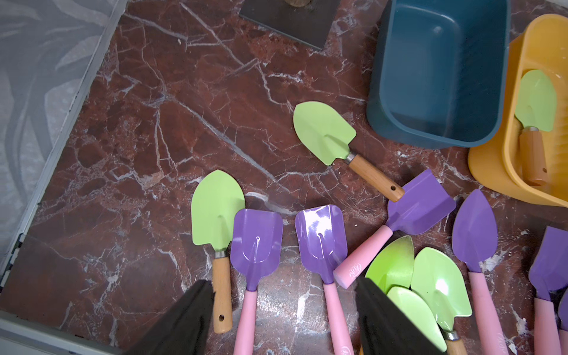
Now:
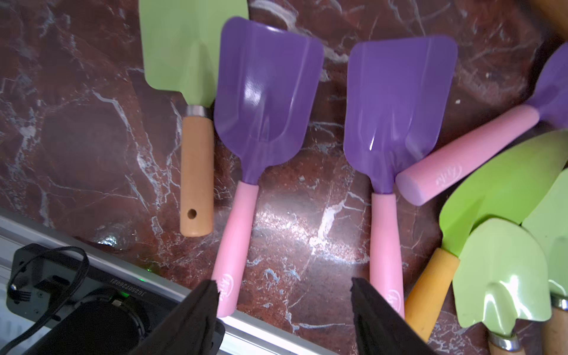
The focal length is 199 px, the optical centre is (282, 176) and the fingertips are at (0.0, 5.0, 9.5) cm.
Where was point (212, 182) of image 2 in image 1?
[230, 294]
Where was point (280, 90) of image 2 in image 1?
[264, 237]
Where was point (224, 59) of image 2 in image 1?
[236, 229]
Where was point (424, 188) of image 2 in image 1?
[345, 279]
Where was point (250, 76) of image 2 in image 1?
[248, 234]
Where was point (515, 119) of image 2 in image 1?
[381, 233]
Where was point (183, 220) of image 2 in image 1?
[216, 323]
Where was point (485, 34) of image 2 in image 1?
[358, 193]
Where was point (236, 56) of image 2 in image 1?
[241, 226]
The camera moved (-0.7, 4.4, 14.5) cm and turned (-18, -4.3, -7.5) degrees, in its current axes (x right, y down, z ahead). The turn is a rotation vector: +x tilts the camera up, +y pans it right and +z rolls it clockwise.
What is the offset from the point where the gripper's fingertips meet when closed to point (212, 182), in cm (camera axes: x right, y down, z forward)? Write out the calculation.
Same point in image 1: (230, 294)
Lens distortion: small, but non-square pixels can throw off triangulation
Depth ≈ 15.1 cm
Right of the camera = (x − centre x) × depth / focal length = (212 − 282) × 15.1 / 199 = -5.3 cm
Down from the camera = (y − centre y) × depth / focal length = (182 − 176) × 15.1 / 199 = 0.5 cm
Offset = (right, down, depth) − fingertips = (-5.3, 0.5, 15.1) − (0.0, 5.0, 9.5) = (-5.3, -4.5, 5.6) cm
Would the fingertips close on that exact spot? no
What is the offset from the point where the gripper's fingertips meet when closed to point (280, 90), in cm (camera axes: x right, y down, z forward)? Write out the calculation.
Same point in image 1: (264, 237)
Lens distortion: small, but non-square pixels can throw off triangulation
Depth ≈ 14.1 cm
Right of the camera ≈ -0.2 cm
Down from the camera ≈ -5.7 cm
Offset = (right, down, depth) − fingertips = (-0.2, -5.7, 14.1) − (0.0, 5.0, 9.5) = (-0.2, -10.7, 4.6) cm
Would the fingertips close on that exact spot? no
